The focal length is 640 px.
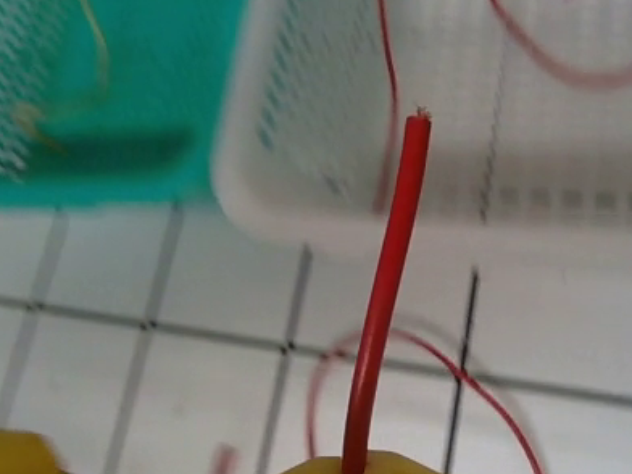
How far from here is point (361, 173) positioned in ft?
1.211

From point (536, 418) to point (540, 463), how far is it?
21mm

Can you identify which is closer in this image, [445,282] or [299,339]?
[445,282]

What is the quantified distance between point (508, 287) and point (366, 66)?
0.505ft

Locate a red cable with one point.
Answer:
(386, 303)

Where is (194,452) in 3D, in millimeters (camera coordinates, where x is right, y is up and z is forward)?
(-70, -124, 363)

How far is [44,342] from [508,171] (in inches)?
12.59

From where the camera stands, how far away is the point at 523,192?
0.333m

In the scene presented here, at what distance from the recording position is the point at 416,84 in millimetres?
379

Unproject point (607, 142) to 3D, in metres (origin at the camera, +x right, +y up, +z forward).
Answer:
(0.150, 0.049, 0.324)

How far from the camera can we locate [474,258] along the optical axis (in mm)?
233

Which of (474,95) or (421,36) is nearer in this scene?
(474,95)

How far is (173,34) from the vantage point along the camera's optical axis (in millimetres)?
474

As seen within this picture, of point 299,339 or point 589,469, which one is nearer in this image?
point 589,469

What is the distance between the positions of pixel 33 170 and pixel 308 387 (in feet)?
0.897

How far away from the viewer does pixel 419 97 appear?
375mm

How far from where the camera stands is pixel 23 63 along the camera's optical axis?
0.485 meters

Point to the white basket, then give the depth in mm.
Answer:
(500, 229), 229 mm

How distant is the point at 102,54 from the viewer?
489mm
